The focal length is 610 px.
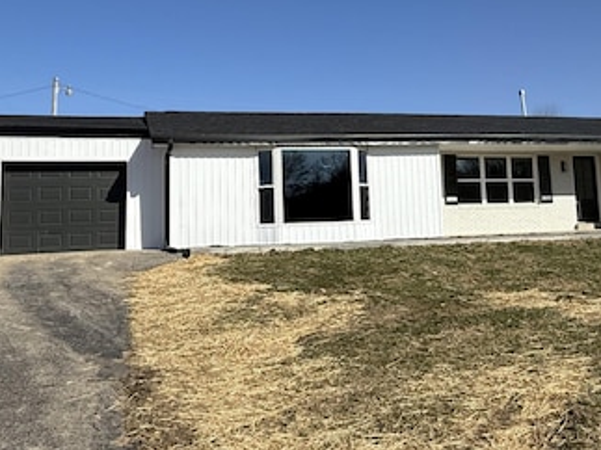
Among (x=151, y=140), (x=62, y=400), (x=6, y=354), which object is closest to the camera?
(x=62, y=400)

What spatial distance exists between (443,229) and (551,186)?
3911mm

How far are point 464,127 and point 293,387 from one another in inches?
530

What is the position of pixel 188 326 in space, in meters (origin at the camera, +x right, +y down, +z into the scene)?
(-1.16, 1.04, 6.60)

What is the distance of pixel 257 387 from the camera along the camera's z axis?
4573 mm

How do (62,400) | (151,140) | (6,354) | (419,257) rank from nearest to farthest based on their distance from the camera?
(62,400), (6,354), (419,257), (151,140)

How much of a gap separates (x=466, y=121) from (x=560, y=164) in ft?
9.70

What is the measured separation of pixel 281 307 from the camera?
7.29 meters

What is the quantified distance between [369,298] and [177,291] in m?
2.70

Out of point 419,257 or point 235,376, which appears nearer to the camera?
point 235,376

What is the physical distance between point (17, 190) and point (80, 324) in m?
8.11

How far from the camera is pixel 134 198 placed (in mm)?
14050

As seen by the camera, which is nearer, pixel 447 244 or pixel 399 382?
pixel 399 382

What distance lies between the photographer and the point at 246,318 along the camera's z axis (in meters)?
6.83

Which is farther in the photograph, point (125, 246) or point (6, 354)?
point (125, 246)

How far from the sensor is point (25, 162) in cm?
1366

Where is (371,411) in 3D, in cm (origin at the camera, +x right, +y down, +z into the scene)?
(45, 116, 396)

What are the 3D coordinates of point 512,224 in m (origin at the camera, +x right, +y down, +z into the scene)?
(5.81, -0.05, 16.50)

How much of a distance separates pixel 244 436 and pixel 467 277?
5.90 meters

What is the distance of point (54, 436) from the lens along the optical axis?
3828 mm

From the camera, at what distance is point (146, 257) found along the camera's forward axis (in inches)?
480

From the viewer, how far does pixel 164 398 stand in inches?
174

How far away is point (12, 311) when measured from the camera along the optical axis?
7.47 meters
